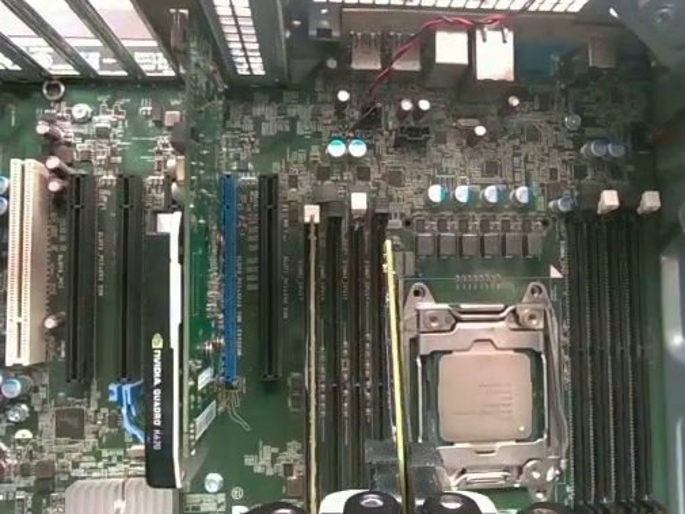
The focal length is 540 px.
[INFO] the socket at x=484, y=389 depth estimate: 23.9 cm
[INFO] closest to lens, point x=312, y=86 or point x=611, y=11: point x=611, y=11
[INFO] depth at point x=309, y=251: 23.8 cm
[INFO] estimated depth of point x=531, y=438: 24.1 cm
